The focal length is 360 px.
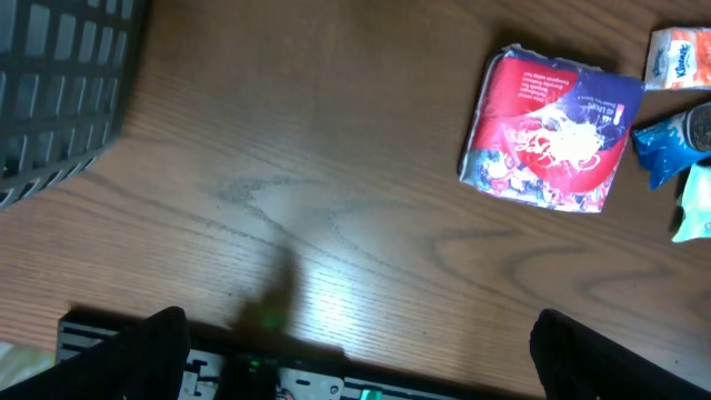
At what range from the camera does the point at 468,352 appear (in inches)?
16.75

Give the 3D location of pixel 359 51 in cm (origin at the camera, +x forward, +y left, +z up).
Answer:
(33.4, -0.1, 13.8)

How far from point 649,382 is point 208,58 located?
1.199 ft

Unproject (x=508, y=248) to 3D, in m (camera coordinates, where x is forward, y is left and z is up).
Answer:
(0.393, -0.164, -0.052)

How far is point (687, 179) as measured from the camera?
1.243 feet

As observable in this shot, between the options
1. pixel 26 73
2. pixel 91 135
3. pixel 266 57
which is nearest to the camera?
pixel 26 73

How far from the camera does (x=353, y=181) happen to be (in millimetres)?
366

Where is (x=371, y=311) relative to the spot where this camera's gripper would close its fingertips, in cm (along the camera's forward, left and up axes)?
(31.0, -1.6, -9.1)

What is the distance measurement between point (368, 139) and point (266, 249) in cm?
15.6

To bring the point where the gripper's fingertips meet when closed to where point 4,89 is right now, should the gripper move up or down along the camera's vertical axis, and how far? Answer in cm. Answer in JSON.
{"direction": "up", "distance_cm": 8.9}

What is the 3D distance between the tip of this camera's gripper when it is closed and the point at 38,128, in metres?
0.24

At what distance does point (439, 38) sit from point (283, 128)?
0.554 ft

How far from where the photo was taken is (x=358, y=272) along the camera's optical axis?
1.285ft

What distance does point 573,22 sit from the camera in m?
0.34

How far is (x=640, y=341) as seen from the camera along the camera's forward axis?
43.3 centimetres

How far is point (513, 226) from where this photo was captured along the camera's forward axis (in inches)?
15.20

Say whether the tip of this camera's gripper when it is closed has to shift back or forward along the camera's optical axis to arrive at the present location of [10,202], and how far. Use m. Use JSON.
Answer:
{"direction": "forward", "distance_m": 0.123}

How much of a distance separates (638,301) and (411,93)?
0.36m

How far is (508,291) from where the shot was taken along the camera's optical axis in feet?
1.33

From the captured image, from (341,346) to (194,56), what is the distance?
0.34m

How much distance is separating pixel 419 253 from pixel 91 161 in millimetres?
322

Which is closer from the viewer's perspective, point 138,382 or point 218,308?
point 138,382

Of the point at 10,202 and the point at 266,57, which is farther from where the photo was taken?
the point at 266,57

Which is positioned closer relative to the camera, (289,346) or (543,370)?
(543,370)

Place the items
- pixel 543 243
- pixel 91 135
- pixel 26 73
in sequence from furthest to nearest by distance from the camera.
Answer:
pixel 543 243, pixel 91 135, pixel 26 73

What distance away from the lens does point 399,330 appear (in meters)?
0.41

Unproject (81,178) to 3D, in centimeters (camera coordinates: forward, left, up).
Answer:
(35.2, 27.2, 2.2)
